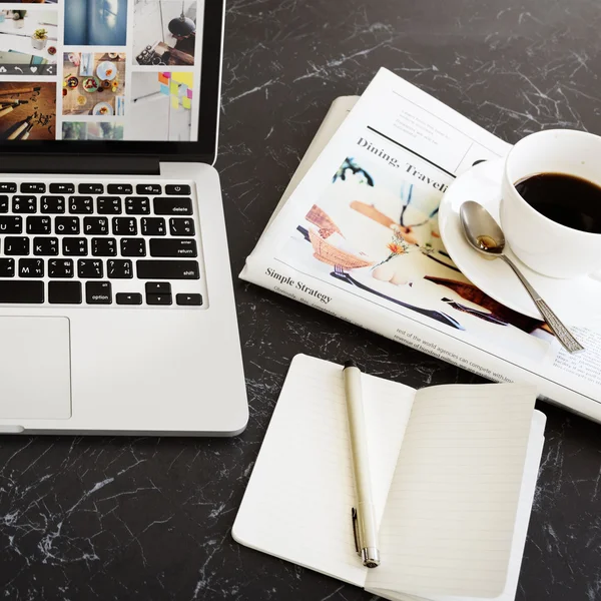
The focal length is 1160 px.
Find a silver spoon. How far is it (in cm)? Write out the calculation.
Location: (494, 248)
Edge pixels: (462, 204), (576, 351)
Size in the image = √((576 − 462)² + (351 − 204)²) = 186 px
Real size ≈ 12.7 cm
Distance from the camera = focal length × real size ÷ size in the image = 1160 × 12.7 ÷ 186 = 79.2 cm
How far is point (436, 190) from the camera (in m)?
0.84
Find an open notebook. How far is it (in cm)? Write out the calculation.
Location: (413, 478)
Edge pixels: (253, 472), (533, 493)
Size in the image = √((533 − 253)² + (493 − 472)²) = 281 px
Real size ≈ 16.7 cm
Distance from the camera = focal length × real size ÷ size in the image = 1160 × 16.7 ÷ 281 = 68.9 cm
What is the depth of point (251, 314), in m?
0.77
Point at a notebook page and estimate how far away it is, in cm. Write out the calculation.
Location: (319, 469)
Edge pixels: (288, 559), (363, 375)
Size in the image = √((363 − 288)² + (559 − 375)²) = 199 px
Real size ≈ 12.0 cm
Distance from the camera = focal length × real size ÷ size in the image = 1160 × 12.0 ÷ 199 = 69.9 cm
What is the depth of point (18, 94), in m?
0.76
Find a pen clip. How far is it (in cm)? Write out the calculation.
Location: (355, 530)
Edge pixels: (353, 507), (358, 554)
Size in the image = √((358 − 353)² + (554 − 507)²) = 47 px
Real size ≈ 2.8 cm
Distance from the camera = focal length × real size ÷ size in the image = 1160 × 2.8 ÷ 47 = 69.1 cm
